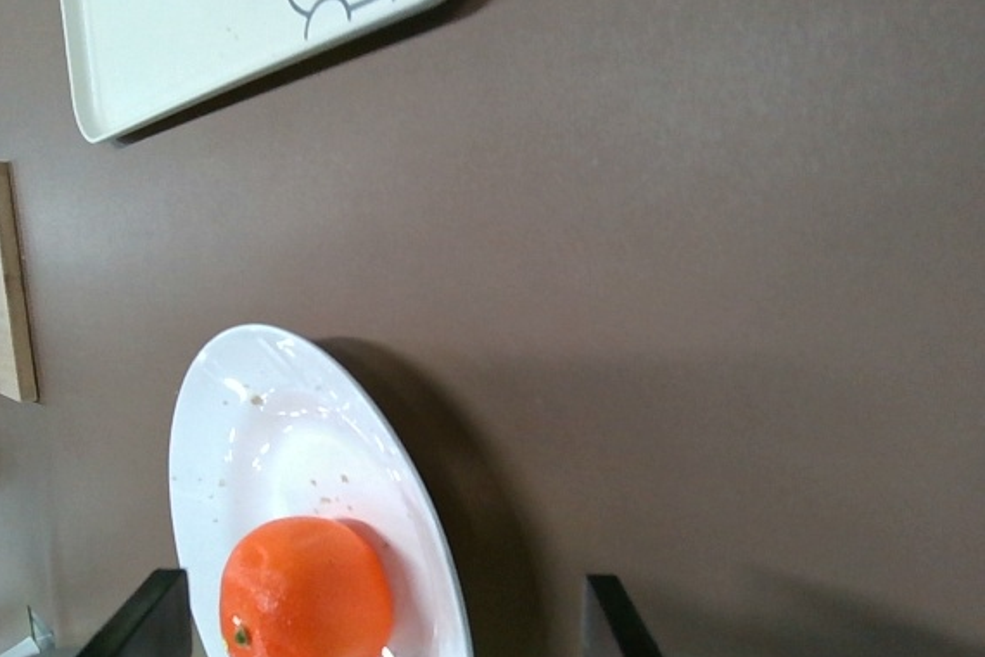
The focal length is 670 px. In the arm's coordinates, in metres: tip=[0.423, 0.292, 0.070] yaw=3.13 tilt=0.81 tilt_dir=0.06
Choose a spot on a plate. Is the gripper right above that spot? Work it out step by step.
Plate: at (232, 429)
Where the gripper would land: (572, 499)
Gap right in the image ≈ -0.187 m
Gap up in the image ≈ -0.009 m, after correcting for the viewing angle (in raw pixels, the point is above the landing spot)
Image right, in the arm's axes = (cos(yaw), sin(yaw)) = (cos(3.13), sin(3.13)) = (-1.000, 0.012)
Image up, in the arm's axes = (-sin(yaw), cos(yaw)) = (-0.012, -1.000)
Move = gap right × image right + gap up × image up = -0.187 × (-1.000, 0.012) + (-0.009) × (-0.012, -1.000) = (0.187, 0.007) m
New position = tip + move = (0.423, 0.292) + (0.187, 0.007) = (0.610, 0.299) m
Length of the move = √(0.187² + 0.007²) = 0.187 m
Lined up (within 0.02 m)? 0.187 ≥ 0.02, so no
